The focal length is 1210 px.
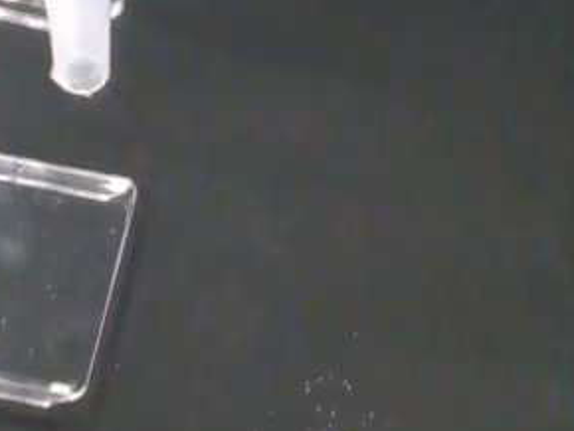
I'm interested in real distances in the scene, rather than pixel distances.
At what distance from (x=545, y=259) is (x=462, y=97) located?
8.6 centimetres

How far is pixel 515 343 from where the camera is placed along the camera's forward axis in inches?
17.94

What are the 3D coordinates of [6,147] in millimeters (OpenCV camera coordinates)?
(-110, -27, 471)

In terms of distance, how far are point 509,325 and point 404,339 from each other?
0.042 meters

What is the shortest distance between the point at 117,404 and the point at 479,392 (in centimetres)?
13.0

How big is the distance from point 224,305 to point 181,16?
0.149m

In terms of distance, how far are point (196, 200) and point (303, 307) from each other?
6.2cm

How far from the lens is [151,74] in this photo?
0.506 m

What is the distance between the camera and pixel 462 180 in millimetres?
498

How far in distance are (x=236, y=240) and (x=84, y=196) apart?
2.40 inches

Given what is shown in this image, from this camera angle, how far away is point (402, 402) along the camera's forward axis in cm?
43.3

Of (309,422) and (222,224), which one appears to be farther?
(222,224)

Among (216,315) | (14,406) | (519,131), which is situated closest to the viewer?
(14,406)

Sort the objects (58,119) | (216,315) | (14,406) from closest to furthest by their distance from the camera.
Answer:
(14,406), (216,315), (58,119)

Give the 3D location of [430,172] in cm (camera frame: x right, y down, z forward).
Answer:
(5.9, -1.8, 49.8)

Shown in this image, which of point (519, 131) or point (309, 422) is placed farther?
point (519, 131)

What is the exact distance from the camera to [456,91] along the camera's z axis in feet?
1.732

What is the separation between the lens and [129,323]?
0.434 m

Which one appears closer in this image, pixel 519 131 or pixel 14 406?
pixel 14 406

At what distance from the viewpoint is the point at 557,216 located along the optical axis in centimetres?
49.6

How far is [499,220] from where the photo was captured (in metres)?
0.490

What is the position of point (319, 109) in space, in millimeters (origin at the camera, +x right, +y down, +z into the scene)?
(14, -45, 509)

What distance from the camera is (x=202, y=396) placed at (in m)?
0.421
